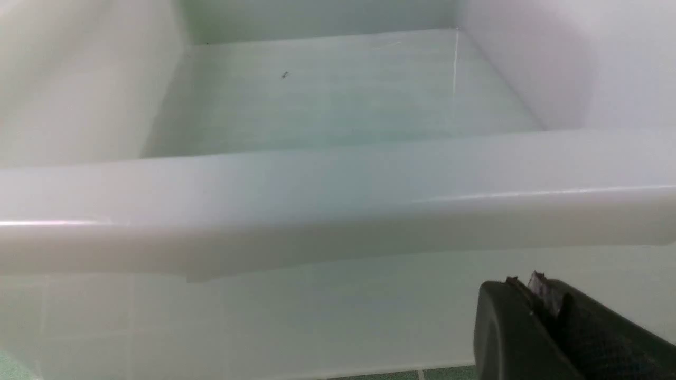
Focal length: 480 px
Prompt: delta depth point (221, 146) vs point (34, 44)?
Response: 145 mm

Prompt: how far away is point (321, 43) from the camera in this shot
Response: 583 mm

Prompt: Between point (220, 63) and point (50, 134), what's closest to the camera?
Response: Point (50, 134)

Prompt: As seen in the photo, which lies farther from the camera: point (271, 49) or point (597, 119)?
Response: Point (271, 49)

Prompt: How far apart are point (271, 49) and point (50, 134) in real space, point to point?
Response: 340 mm

